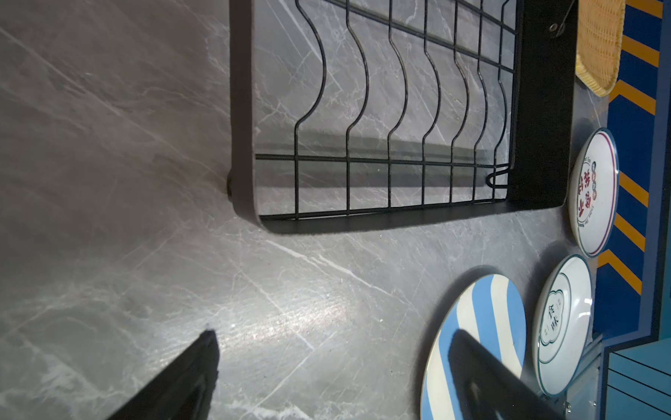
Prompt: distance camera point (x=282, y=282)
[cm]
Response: About 17.4 cm from the camera.

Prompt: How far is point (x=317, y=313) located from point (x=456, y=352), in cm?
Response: About 11.3 cm, straight-line.

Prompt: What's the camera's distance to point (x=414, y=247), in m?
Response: About 0.236 m from the camera.

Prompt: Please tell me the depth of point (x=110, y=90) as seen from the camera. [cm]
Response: Roughly 12.1 cm from the viewpoint.

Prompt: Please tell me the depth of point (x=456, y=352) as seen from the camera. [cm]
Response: It's 9.6 cm away.

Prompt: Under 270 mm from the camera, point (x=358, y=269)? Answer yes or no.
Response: Yes.

